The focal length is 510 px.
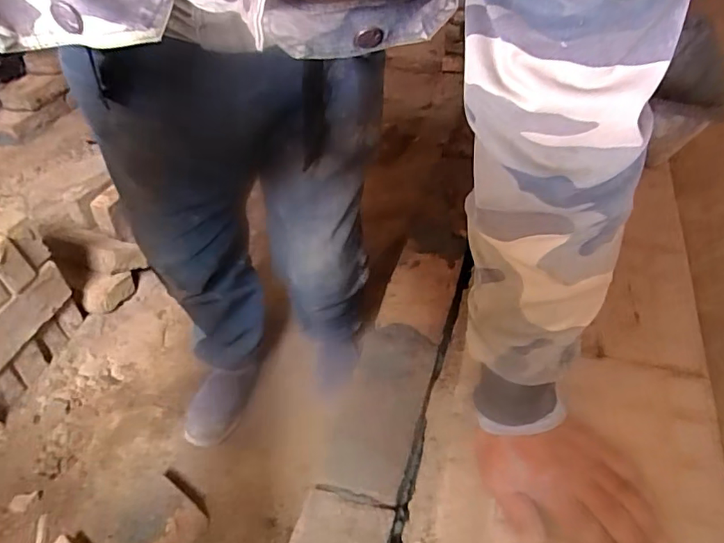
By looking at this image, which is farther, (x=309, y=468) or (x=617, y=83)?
(x=309, y=468)

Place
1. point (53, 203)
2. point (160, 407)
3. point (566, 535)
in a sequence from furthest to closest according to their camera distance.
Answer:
point (53, 203) → point (160, 407) → point (566, 535)

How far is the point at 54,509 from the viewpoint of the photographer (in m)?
0.953

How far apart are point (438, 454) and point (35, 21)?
0.489 m

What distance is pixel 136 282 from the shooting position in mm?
1371

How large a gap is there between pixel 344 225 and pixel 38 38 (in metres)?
0.397

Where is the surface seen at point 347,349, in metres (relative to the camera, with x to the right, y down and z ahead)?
(-0.029, 0.174, 1.140)

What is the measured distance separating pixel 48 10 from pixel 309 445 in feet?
2.903

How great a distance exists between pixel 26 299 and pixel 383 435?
2.748 ft

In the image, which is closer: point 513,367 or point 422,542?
point 513,367

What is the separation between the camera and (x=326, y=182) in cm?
62.6

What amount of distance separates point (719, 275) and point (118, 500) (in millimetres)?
1657

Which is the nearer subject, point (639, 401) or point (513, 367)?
point (513, 367)

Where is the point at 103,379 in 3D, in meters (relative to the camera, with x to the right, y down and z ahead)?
(-0.572, 0.240, 1.185)

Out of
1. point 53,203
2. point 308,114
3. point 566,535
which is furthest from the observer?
point 53,203

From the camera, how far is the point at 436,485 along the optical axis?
0.520 meters

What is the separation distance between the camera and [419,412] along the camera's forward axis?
68.3 centimetres

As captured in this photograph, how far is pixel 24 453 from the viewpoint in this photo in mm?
1044

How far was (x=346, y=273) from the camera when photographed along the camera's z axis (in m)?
0.721

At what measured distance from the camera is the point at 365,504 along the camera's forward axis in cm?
60.3

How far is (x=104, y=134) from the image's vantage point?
0.645 m

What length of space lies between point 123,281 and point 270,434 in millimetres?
585

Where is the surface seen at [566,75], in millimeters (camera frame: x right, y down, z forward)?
(108, -104, 260)
